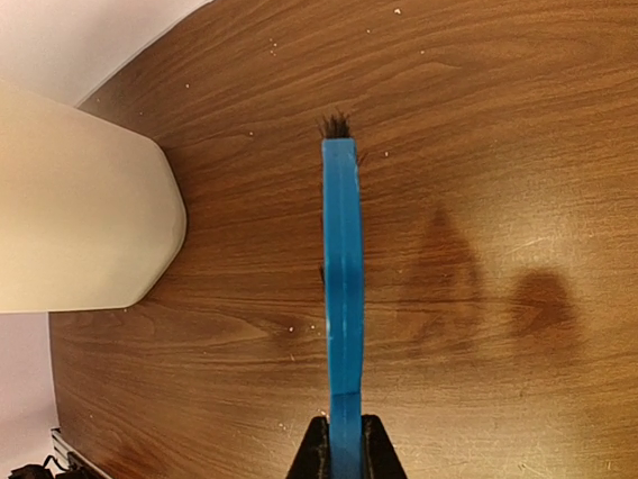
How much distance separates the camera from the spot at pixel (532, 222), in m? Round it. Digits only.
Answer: 0.22
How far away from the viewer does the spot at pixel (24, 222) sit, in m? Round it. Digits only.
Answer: 0.24
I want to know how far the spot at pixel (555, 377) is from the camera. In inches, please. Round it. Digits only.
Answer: 8
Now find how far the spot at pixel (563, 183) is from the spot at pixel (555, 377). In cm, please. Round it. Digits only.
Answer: 13
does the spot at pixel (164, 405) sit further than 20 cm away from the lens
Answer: yes
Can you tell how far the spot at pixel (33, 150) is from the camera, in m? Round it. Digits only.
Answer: 0.25
